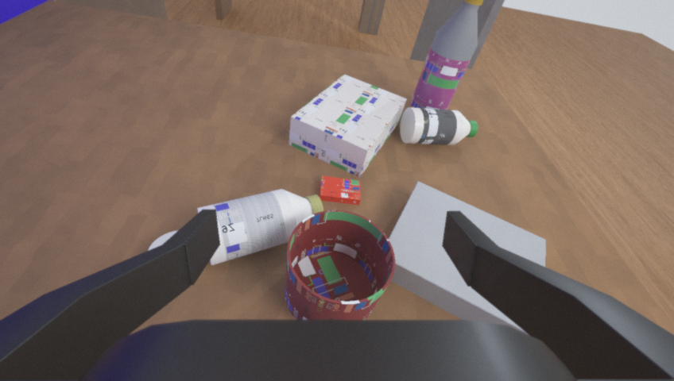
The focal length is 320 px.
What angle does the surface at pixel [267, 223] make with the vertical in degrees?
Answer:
46
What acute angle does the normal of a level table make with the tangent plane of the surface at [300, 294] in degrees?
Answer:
1
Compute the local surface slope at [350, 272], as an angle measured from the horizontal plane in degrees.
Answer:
0
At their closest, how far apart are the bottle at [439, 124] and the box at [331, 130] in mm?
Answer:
5
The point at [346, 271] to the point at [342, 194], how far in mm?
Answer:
116
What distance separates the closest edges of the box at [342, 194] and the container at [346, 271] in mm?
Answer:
81
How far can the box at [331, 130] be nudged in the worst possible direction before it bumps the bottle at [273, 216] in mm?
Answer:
103
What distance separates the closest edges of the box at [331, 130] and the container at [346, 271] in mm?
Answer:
141
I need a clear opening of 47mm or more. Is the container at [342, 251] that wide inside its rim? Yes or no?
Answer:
Yes
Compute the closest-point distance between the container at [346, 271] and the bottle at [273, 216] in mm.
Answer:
14
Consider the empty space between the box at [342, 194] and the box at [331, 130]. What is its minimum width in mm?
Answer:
18
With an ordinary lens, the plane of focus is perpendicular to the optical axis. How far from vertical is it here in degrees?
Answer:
45
